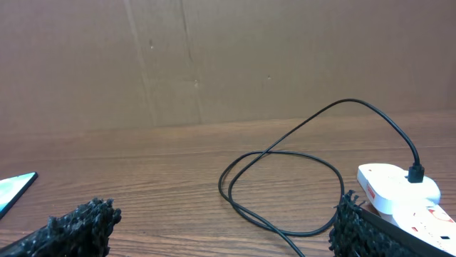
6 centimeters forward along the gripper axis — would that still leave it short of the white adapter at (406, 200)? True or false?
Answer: true
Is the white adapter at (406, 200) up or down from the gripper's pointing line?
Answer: down
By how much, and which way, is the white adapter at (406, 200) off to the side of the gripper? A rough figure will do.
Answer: 21 centimeters right
